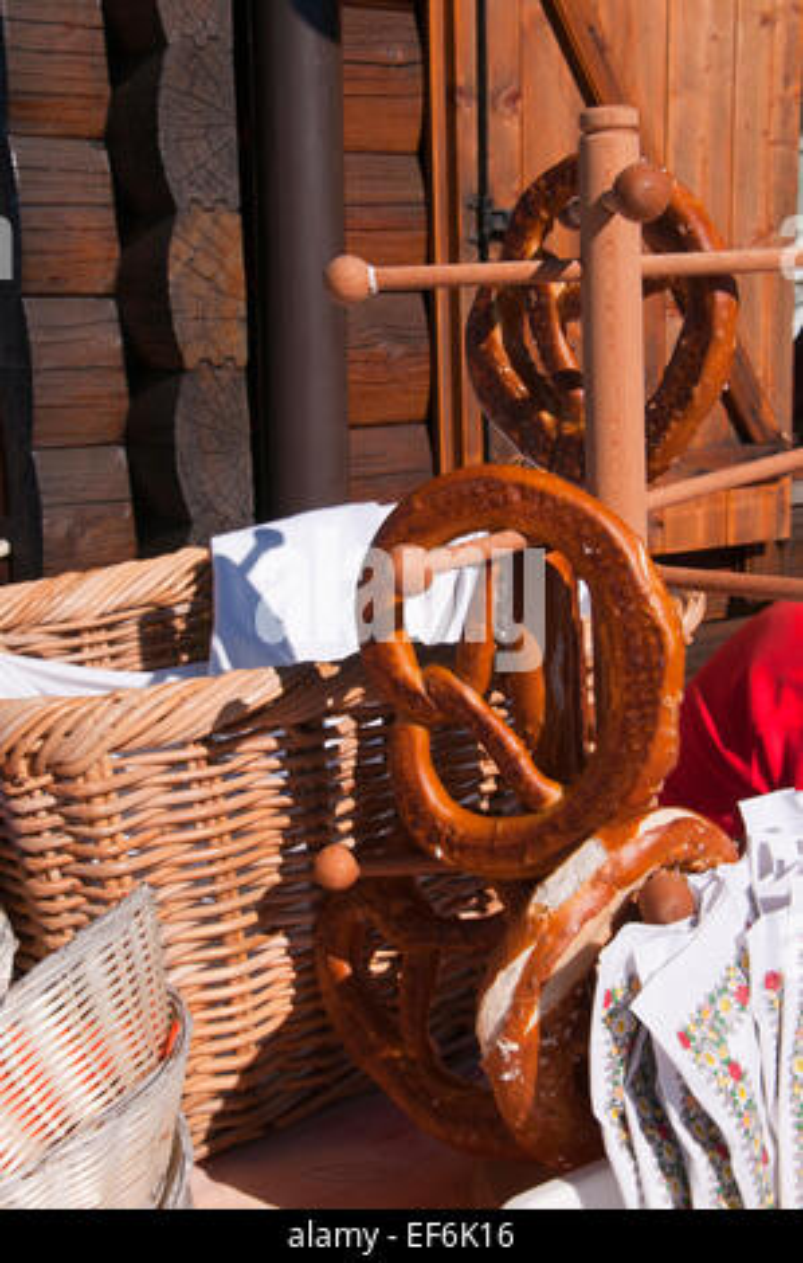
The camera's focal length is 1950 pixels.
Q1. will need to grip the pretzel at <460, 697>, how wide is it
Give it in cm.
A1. I'd estimate 23.6 centimetres.

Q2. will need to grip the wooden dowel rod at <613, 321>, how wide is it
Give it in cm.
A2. I'd estimate 3.3 centimetres.

